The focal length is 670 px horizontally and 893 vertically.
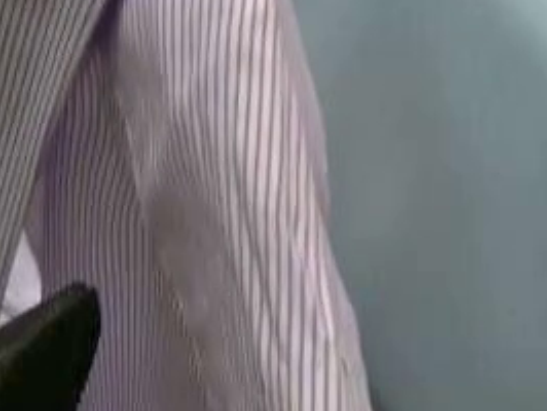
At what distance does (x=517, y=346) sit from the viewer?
2.075 feet

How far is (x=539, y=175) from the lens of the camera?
0.610m

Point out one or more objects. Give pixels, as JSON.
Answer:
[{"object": "sleeve", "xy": [198, 325]}]

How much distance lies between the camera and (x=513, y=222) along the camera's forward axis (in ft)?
2.090

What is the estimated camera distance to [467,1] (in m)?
0.680

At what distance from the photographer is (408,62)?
2.489 ft

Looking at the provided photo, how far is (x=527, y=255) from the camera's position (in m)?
0.623
